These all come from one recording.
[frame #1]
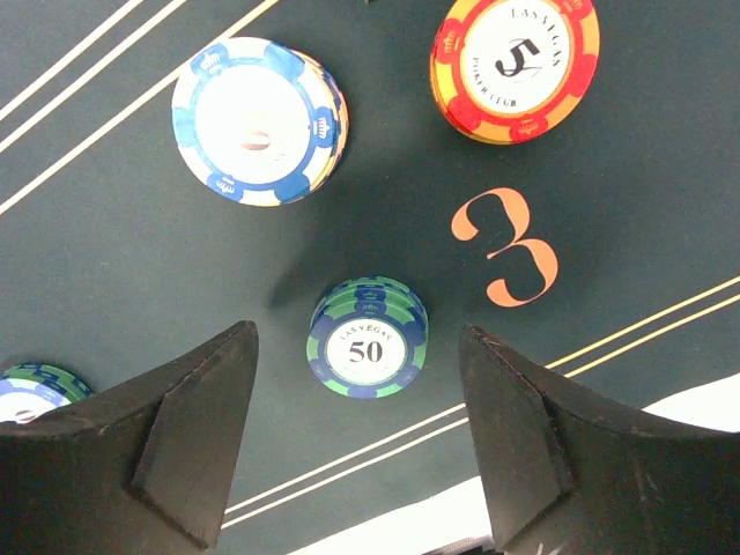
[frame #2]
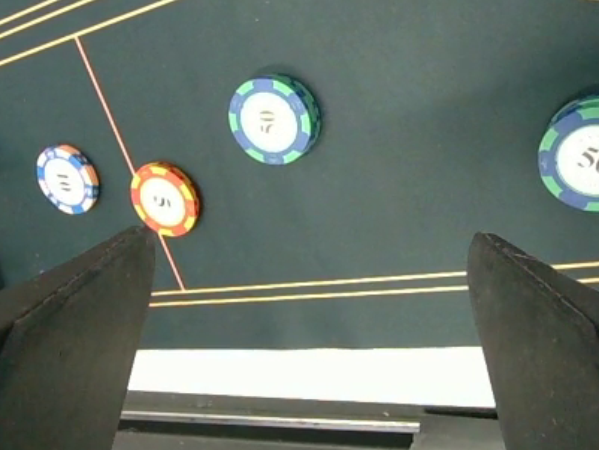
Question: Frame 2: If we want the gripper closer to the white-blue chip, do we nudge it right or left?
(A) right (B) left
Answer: (B) left

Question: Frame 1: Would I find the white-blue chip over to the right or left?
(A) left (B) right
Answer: (A) left

